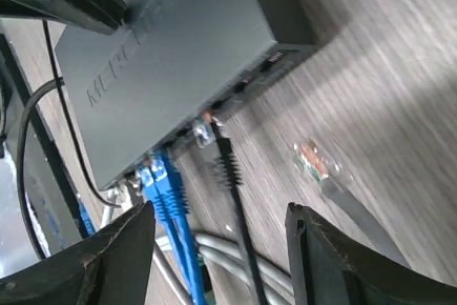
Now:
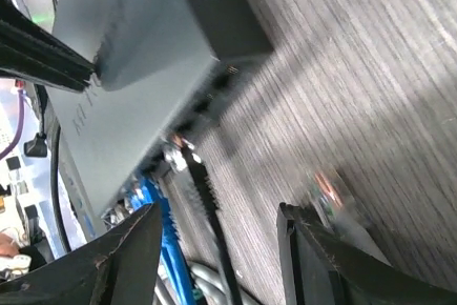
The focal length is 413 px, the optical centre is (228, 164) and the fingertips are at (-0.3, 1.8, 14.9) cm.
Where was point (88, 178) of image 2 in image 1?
[97, 149]
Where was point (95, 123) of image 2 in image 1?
[119, 91]
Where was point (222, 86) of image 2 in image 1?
[265, 70]
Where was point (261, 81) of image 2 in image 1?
[296, 70]
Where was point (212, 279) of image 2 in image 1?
[221, 246]
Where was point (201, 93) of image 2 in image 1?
[248, 73]
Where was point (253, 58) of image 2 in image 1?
[300, 48]
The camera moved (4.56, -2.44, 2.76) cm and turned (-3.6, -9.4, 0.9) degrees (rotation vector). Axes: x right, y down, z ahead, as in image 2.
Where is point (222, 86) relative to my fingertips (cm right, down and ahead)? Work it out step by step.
Match in image 1: (265, 70)
Lens distortion: small
Corrected for the turn = (265, 70) rotated by (3.6, 9.4, -0.9) degrees = (334, 38)
Disparity in x = 334 - 222 = 112 px
Pixels from centre = 334 - 228 = 106 px
Depth = (focal length * move right - pixels from centre * move ahead) / disparity = (413 * 4.56 - 106 * 2.76) / 112 = (1883.28 - 292.56) / 112 = 1590.72 / 112 = 14.2 cm
Right of the camera = (x - centre x) * depth / focal length = (222 - 228) * 14.2 / 413 = -0.2 cm
Down from the camera = (y - centre y) * depth / focal length = (86 - 164) * 14.2 / 413 = -2.7 cm
From the fingertips = (right, down, depth) - fingertips = (-0.2, -2.7, 14.2) - (-0.3, 1.8, 14.9) = (0.1, -4.5, -0.7) cm
If I closed now, would that point be between the fingertips? no
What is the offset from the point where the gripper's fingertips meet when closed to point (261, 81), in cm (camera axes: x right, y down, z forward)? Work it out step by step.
Match in image 1: (296, 70)
Lens distortion: small
Corrected for the turn = (296, 70) rotated by (3.6, 9.4, -0.9) degrees = (368, 36)
Disparity in x = 368 - 261 = 107 px
Pixels from centre = 368 - 228 = 140 px
Depth = (focal length * move right - pixels from centre * move ahead) / disparity = (413 * 4.56 - 140 * 2.76) / 107 = (1883.28 - 386.4) / 107 = 1496.88 / 107 = 14.0 cm
Right of the camera = (x - centre x) * depth / focal length = (261 - 228) * 14.0 / 413 = 1.1 cm
Down from the camera = (y - centre y) * depth / focal length = (81 - 164) * 14.0 / 413 = -2.8 cm
From the fingertips = (right, down, depth) - fingertips = (1.1, -2.8, 14.0) - (-0.3, 1.8, 14.9) = (1.4, -4.6, -0.9) cm
If I closed now, would that point be between the fingertips? no
